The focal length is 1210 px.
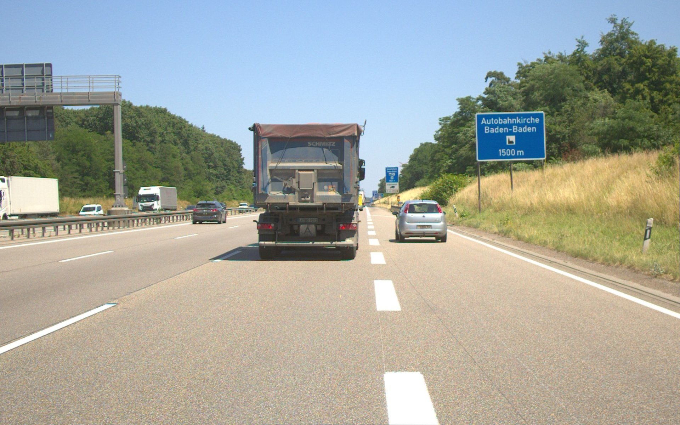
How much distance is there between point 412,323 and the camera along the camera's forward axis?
1502 centimetres

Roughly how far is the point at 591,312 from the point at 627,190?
24.1m

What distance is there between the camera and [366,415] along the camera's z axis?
28.1ft

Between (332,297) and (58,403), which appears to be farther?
(332,297)

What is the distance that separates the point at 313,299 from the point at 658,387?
9364 mm

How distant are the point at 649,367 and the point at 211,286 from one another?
37.6 ft

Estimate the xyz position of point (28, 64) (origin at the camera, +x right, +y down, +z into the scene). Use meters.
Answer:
(-18.28, -8.40, 71.70)

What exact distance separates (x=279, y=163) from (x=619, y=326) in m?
14.5

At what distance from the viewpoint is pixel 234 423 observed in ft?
27.1

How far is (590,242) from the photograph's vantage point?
3329 cm

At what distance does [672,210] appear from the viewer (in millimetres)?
30345

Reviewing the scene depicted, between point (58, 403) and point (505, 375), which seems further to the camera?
point (505, 375)

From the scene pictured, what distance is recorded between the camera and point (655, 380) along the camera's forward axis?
10.3 metres

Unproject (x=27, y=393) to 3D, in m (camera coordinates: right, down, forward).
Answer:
(-2.43, 1.44, 9.50)

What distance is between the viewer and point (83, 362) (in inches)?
447

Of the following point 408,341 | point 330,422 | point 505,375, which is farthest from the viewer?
point 408,341

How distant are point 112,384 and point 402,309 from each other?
25.0 feet

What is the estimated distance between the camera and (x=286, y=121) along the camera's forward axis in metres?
28.1

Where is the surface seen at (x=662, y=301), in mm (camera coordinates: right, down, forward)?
(4916, 1401, 18371)

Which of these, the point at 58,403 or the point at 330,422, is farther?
the point at 58,403

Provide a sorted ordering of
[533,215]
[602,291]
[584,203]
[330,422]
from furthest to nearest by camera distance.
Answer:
[533,215] → [584,203] → [602,291] → [330,422]

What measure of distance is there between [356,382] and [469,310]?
672 centimetres

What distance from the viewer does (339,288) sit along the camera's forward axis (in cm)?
2063
